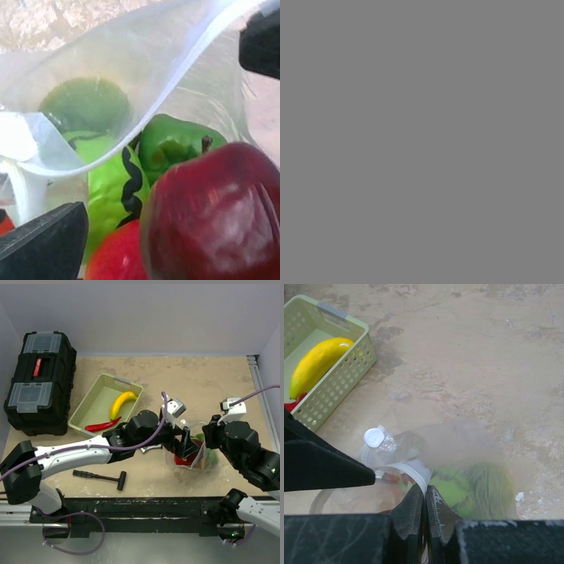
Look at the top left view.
### What's the depth to the dark red fruit at pixel (227, 252)? (in centimetres) Round it.
13 centimetres

### What's the distance to the surface at (14, 236) from the camera position? (in centimetres) Round it.
12 centimetres

### What's the depth of the surface at (219, 230) in this frame? (in centimetres) Round it.
13 centimetres

### The surface at (42, 41) and the surface at (212, 246): distance? (in centimetres) Round it.
32 centimetres

### Who is nearer to the camera, the surface at (42, 41) or the surface at (262, 199)?
The surface at (262, 199)

### how far the dark red fruit at pixel (227, 252) from the surface at (262, 199)
(in centimetres) Round it.
2 centimetres

### In this photo, does the surface at (212, 246) lie less than 5 centimetres from the point the shot was taken from? Yes or no?
No

